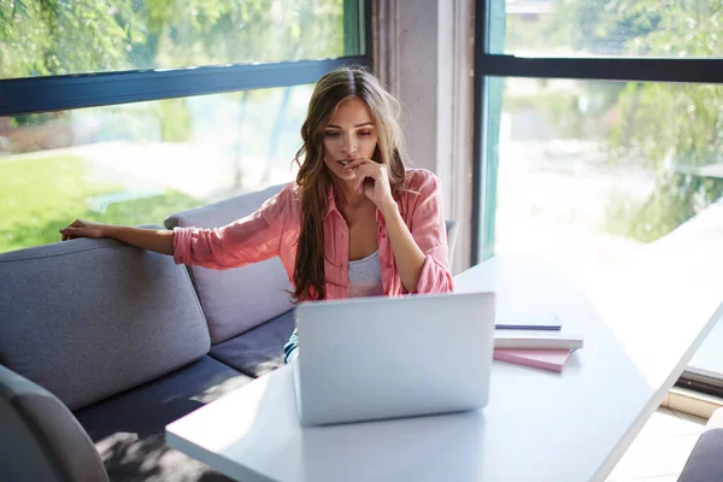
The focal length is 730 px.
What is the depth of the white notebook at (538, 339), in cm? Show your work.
Edge pixels: (493, 339), (584, 341)
Physical span ≈ 19.4 cm
Span in pixels = sqrt((584 - 493)^2 + (341 - 339)^2) = 91 px
Depth = focal length * physical span / span in pixels = 730 * 19.4 / 91 = 155.6 cm
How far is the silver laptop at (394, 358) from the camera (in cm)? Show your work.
Edge pixels: (291, 364), (493, 346)
Physical span ≈ 34.6 cm
Span in pixels = sqrt((493 - 291)^2 + (364 - 346)^2) = 203 px
Depth = focal length * physical span / span in pixels = 730 * 34.6 / 203 = 124.4 cm
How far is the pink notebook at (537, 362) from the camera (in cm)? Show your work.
Edge pixels: (493, 358), (567, 360)
Physical span ≈ 15.5 cm
Span in pixels = sqrt((567 - 493)^2 + (360 - 358)^2) = 74 px
Depth = focal length * physical span / span in pixels = 730 * 15.5 / 74 = 152.9 cm
